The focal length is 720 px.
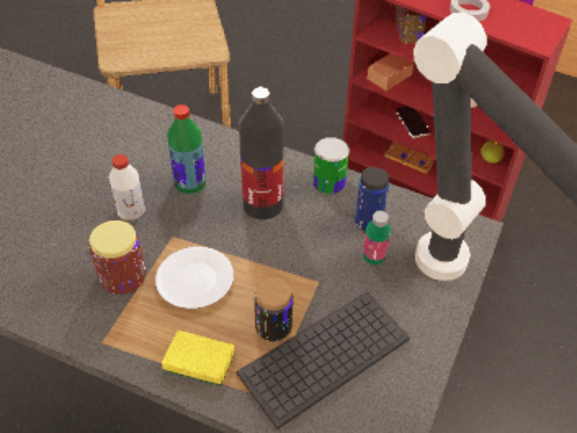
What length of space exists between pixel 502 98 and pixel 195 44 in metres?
1.699

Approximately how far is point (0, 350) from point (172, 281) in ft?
3.625

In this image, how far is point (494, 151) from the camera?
90.88 inches

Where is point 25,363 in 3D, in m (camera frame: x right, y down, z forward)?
(-0.781, 0.439, 2.270)

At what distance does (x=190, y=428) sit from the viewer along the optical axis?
2128 mm

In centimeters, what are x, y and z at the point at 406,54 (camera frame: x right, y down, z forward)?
(36.2, -50.0, 217.8)

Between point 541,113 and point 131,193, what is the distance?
0.833 metres

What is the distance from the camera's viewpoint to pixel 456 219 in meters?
1.311

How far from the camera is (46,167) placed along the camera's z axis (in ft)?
5.418

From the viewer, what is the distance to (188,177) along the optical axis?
1.565 metres

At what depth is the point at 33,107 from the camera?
1.784m

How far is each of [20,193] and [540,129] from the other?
3.591 feet

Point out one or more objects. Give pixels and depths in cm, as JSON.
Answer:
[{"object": "sponge", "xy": [198, 358], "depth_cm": 130.5}, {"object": "plate", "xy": [195, 276], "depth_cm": 145.1}, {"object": "bottle", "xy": [126, 188], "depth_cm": 148.3}]

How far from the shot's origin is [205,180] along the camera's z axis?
5.289ft

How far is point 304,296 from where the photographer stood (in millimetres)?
1426
